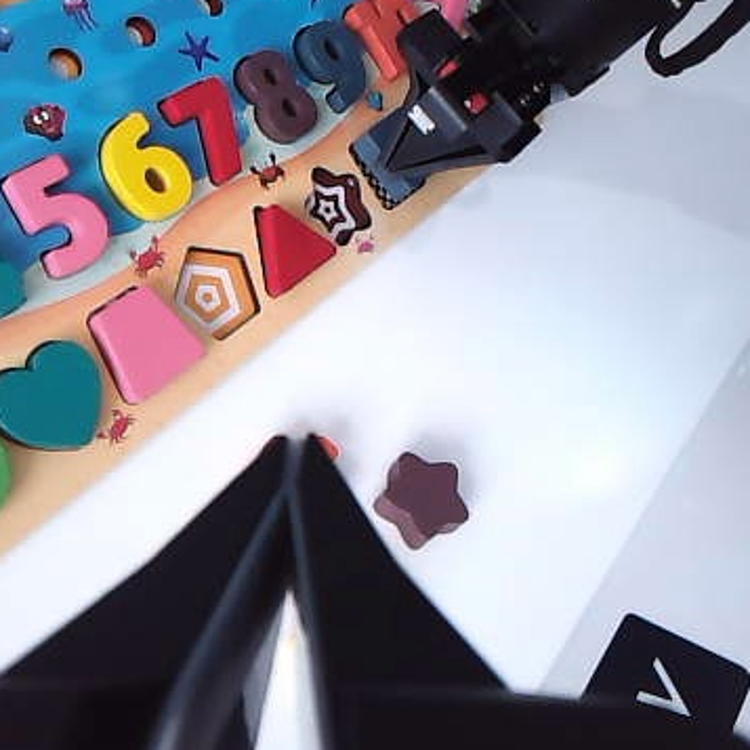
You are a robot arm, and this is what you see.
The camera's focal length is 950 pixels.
**Grasp planning: width of the star cut-out at pixel x=421, y=503? A rough figure will do.**
3 centimetres

**How far does the camera sit from the red triangle? A rough figure will do.**
40 centimetres

